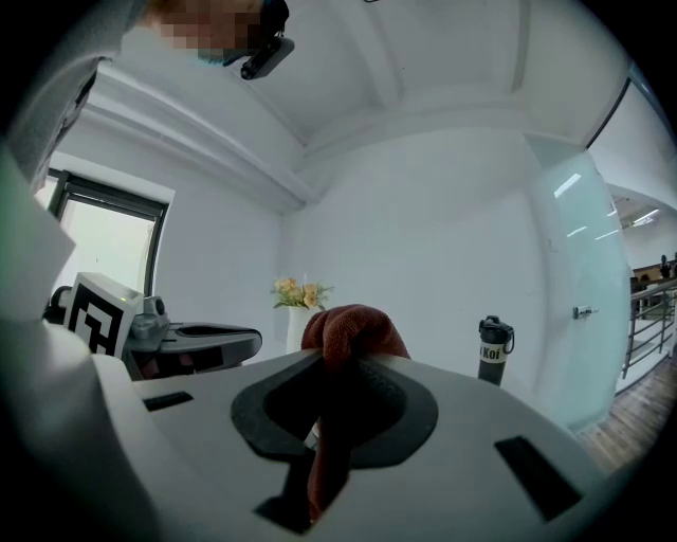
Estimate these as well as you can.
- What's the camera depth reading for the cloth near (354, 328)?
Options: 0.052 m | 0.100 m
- 0.100 m
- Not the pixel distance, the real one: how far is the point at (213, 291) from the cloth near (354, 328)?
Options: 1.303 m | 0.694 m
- 1.303 m
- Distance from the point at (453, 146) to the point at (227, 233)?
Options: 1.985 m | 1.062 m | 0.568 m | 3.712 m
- 1.985 m
